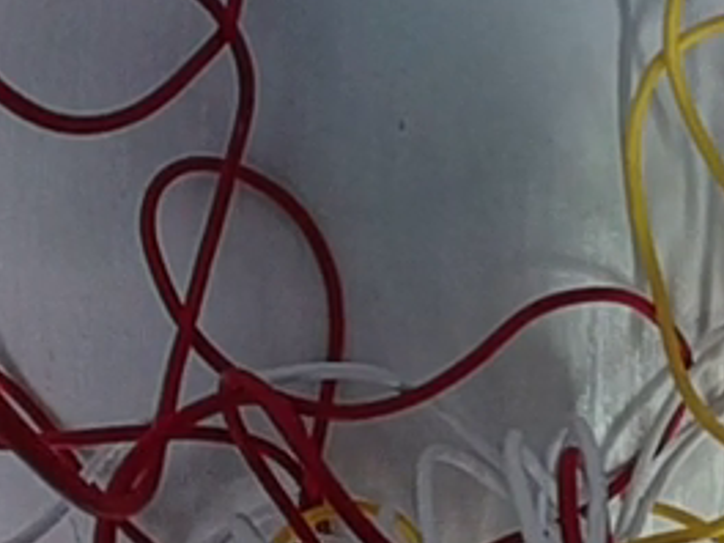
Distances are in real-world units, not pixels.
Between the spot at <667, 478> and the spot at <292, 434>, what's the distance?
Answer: About 2.1 inches apart.
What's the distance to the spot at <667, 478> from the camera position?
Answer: Looks like 5.1 inches.
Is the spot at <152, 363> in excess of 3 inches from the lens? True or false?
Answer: true
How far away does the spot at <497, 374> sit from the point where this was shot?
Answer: I'd estimate 5.0 inches.
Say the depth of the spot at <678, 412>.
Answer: 5.0 inches from the camera.
